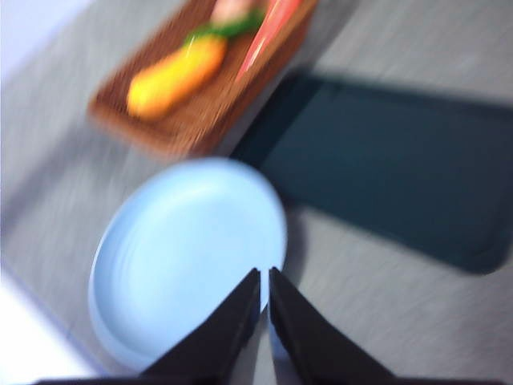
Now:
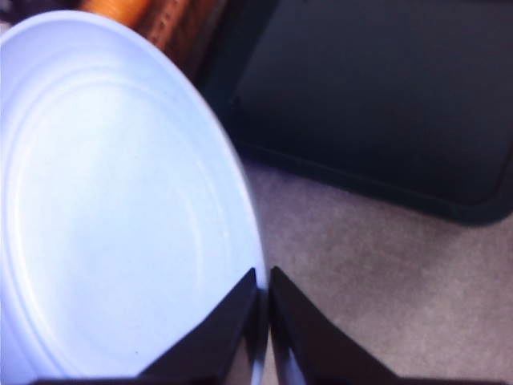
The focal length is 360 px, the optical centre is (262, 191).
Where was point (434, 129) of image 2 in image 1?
[444, 194]
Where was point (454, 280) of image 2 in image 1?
[455, 316]
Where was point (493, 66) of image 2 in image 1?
[493, 154]
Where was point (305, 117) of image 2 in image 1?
[337, 171]
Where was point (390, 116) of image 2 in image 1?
[409, 180]
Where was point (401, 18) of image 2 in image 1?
[422, 111]
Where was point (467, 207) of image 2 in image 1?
[469, 257]
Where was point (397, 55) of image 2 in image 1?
[417, 136]
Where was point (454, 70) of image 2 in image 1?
[462, 152]
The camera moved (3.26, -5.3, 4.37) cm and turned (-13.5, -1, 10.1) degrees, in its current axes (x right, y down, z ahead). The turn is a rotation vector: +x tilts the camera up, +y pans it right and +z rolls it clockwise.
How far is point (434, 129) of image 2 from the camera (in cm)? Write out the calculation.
Same point in image 1: (444, 194)
Lens distortion: small
Without the rotation = (444, 194) rotated by (13.5, 1, -10.1) degrees = (449, 73)
Disparity in y = 73 - 129 = -56 px
Pixels from centre = 73 - 191 = -118 px
Depth = (focal length × move down - pixels from centre × move ahead) / disparity = (360 × (-5.3) - (-118) × 4.37) / (-56) = (-1908 - (-515.66)) / (-56) = -1392.34 / (-56) = 24.9 cm
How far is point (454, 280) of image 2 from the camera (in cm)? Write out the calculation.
Same point in image 1: (455, 316)
Lens distortion: small
Without the rotation = (455, 316) rotated by (13.5, 1, -10.1) degrees = (466, 193)
Disparity in y = 193 - 280 = -87 px
Pixels from centre = 193 - 191 = 2 px
Depth = (focal length × move down - pixels from centre × move ahead) / disparity = (360 × (-5.3) - 2 × 4.37) / (-87) = (-1908 - 8.74) / (-87) = -1916.74 / (-87) = 22.0 cm
